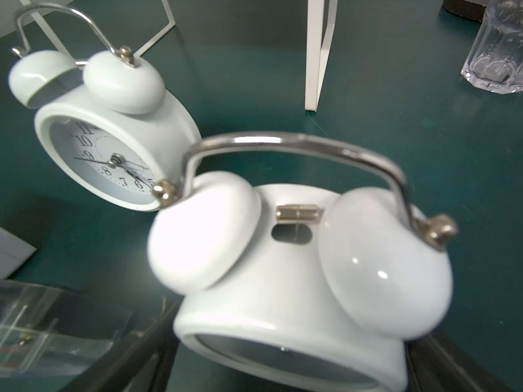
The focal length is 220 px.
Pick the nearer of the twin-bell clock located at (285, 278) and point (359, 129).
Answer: The twin-bell clock located at (285, 278) is nearer.
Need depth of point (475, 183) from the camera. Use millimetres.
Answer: About 167 mm from the camera.
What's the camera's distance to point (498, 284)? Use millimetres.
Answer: Depth: 128 mm.
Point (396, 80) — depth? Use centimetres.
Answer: Roughly 25.5 cm.
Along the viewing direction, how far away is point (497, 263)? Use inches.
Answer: Its depth is about 5.3 in.
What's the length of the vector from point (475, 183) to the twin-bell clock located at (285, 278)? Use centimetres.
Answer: Close to 19.8 cm.
